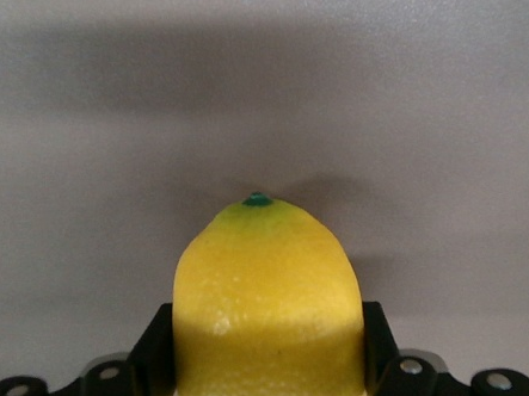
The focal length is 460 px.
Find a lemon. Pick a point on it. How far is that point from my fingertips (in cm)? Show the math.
Where the fingertips would meet: at (271, 322), depth ≈ 16.4 cm
Lemon: at (268, 308), depth ≈ 12.4 cm
Ahead = object depth - fingertip depth = 12.4 - 16.4 = -4.0 cm
Right of the fingertips ≈ 0.2 cm
Down from the fingertips ≈ -1.8 cm
Distance = sqrt(ahead^2 + right^2 + down^2) = sqrt((-4.0)^2 + 0.2^2 + (-1.8)^2) = 4.4 cm
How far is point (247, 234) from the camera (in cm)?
13.8
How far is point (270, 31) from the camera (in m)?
0.149
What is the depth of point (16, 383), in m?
0.105
